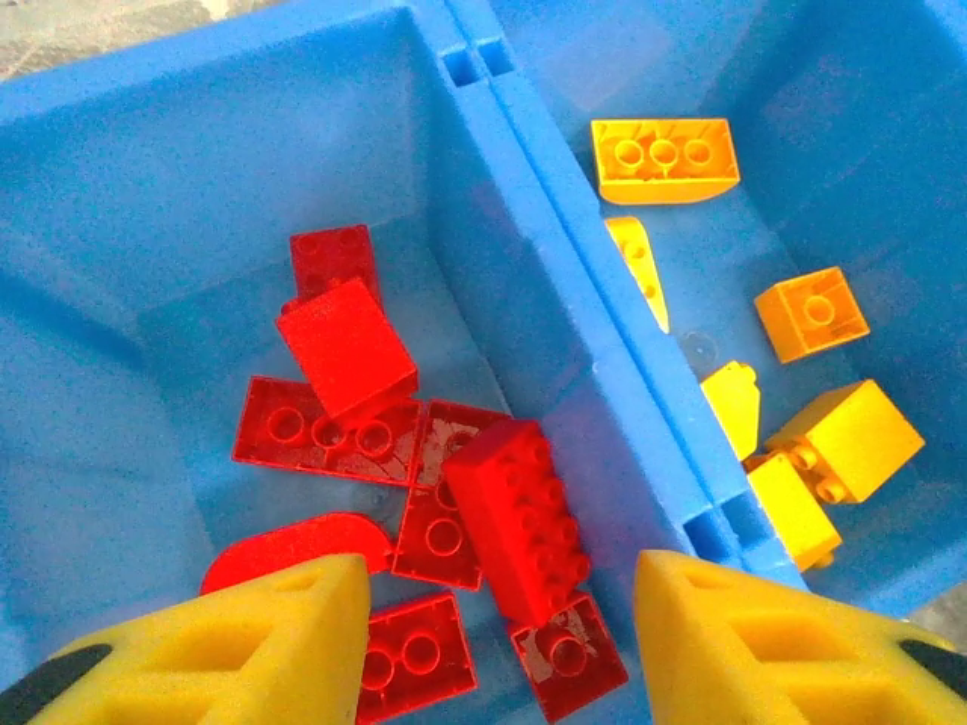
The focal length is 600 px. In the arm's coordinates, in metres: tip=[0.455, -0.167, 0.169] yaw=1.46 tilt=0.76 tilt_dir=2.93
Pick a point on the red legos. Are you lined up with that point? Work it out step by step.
Red legos: pixel (349, 355)
Where the gripper would land if it went straight down: (466, 567)
Offset right in the image ≈ -0.040 m
Offset up in the image ≈ 0.065 m
Image right, in the arm's axes = (cos(yaw), sin(yaw)) = (cos(1.46), sin(1.46)) = (0.111, 0.994)
Image up, in the arm's axes = (-sin(yaw), cos(yaw)) = (-0.994, 0.111)
Move = offset right × image right + offset up × image up = -0.040 × (0.111, 0.994) + 0.065 × (-0.994, 0.111) = (-0.069, -0.033) m
Target = tip + move = (0.455, -0.167) + (-0.069, -0.033) = (0.386, -0.200) m
Length of the move = √((-0.069)² + (-0.033)²) = 0.076 m
Lined up (within 0.02 m)? 0.076 ≥ 0.02, so no
